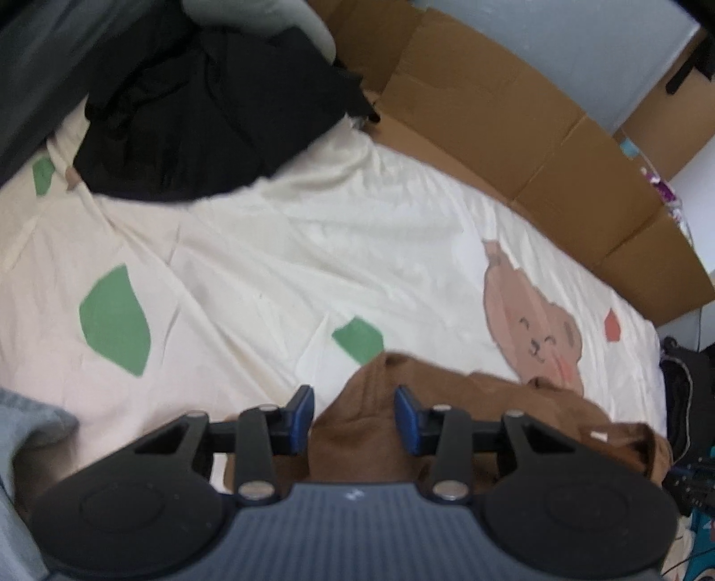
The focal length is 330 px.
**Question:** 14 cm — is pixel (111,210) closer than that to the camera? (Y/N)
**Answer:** N

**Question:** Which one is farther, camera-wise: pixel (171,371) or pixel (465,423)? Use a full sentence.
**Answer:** Ranking pixel (171,371) and pixel (465,423) by depth, the farther comes out as pixel (171,371).

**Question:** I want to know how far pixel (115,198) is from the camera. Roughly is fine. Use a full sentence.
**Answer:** Seen from the camera, pixel (115,198) lies at a depth of 21 cm.

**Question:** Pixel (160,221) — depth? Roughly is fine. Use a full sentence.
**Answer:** The camera is separated from pixel (160,221) by 22 cm.

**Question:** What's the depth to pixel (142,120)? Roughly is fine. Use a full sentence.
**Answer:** The distance from the camera to pixel (142,120) is 21 cm.

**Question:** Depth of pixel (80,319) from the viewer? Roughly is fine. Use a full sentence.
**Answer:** In camera coordinates, pixel (80,319) has a depth of 16 cm.

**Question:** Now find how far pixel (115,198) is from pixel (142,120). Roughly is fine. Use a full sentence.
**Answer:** Taking depth into account, pixel (142,120) and pixel (115,198) are 8 cm apart.

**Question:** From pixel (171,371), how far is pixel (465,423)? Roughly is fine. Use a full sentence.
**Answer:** The segment joining pixel (171,371) and pixel (465,423) has a length of 17 cm.

